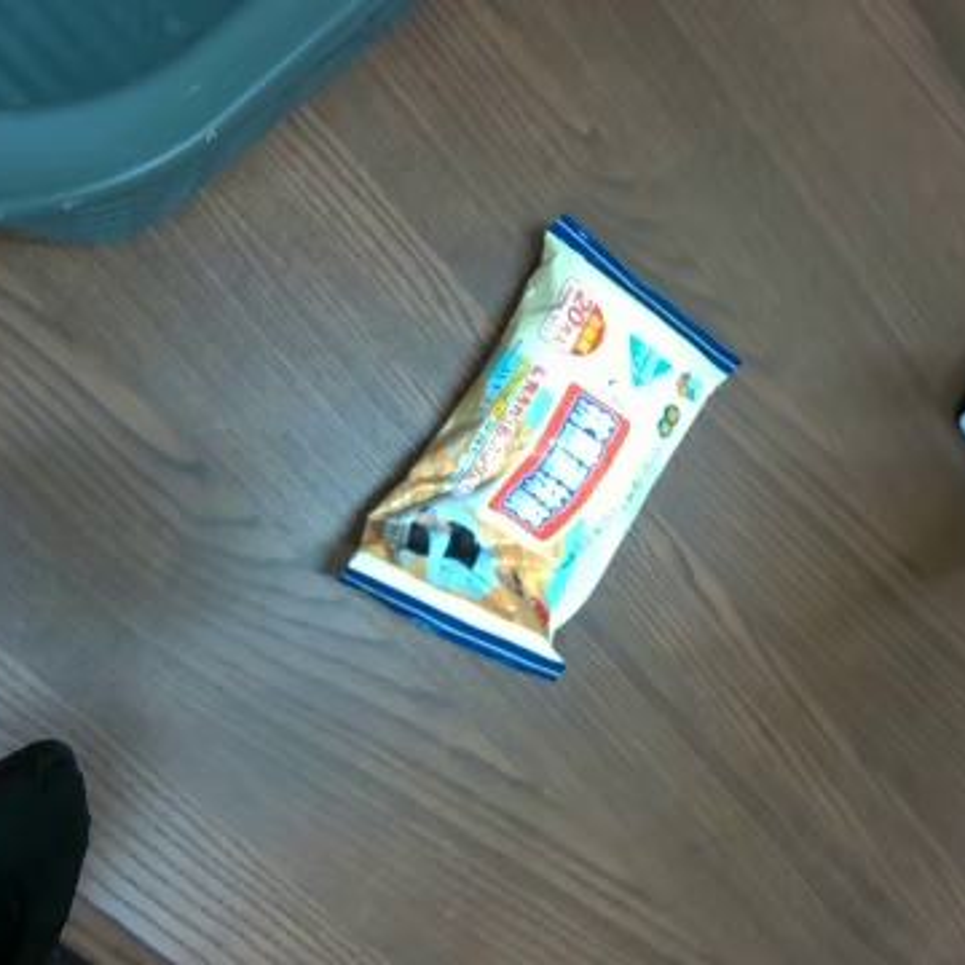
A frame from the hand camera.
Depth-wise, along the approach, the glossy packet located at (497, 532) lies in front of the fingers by 328 mm.
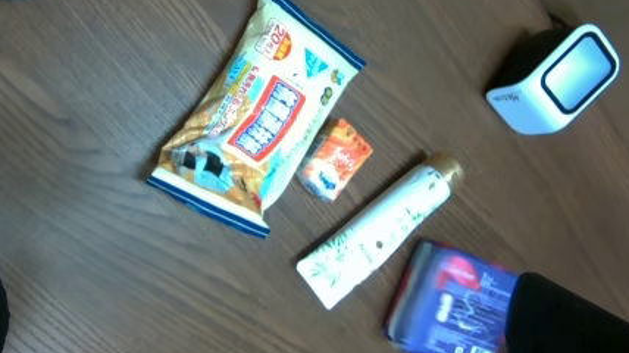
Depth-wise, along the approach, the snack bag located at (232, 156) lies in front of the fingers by 334 mm.
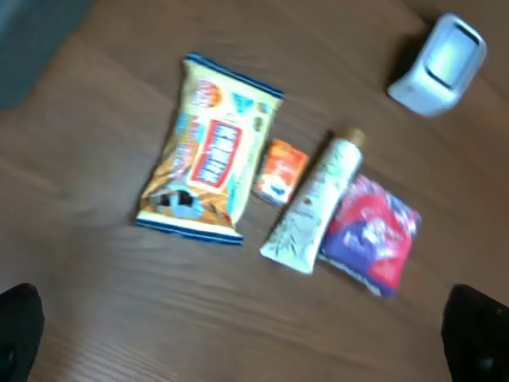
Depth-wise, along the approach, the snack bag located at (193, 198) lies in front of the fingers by 341 mm.
